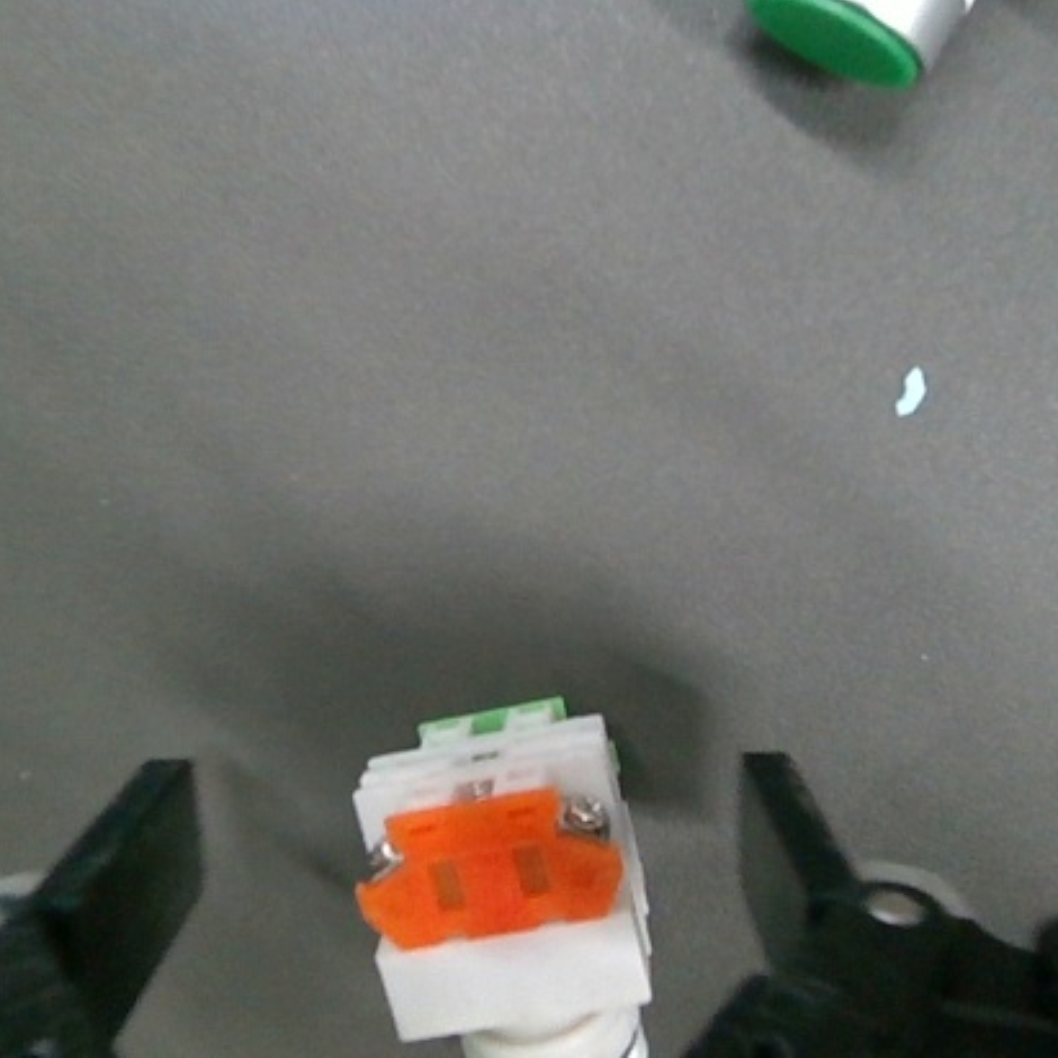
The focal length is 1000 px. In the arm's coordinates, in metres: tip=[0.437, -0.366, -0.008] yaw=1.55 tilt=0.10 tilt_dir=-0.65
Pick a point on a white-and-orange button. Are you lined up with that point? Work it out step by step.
White-and-orange button: pixel (500, 902)
Going straight down, the gripper lands at: (472, 828)
Gap right in the image ≈ 0.007 m
Gap up in the image ≈ 0.007 m (measured in the arm's xy plane; from this camera angle, the point appears below the landing spot)
Image right, in the arm's axes = (cos(yaw), sin(yaw)) = (cos(1.55), sin(1.55)) = (0.021, 1.000)
Image up, in the arm's axes = (-sin(yaw), cos(yaw)) = (-1.000, 0.021)
Move = gap right * image right + gap up * image up = 0.007 * (0.021, 1.000) + 0.007 * (-1.000, 0.021) = (-0.007, 0.007) m
Target = tip + move = (0.437, -0.366) + (-0.007, 0.007) = (0.430, -0.359) m
Length of the move = sqrt((-0.007)^2 + 0.007^2) = 0.010 m
Lined up (within 0.02 m)? 0.010 < 0.02, so yes
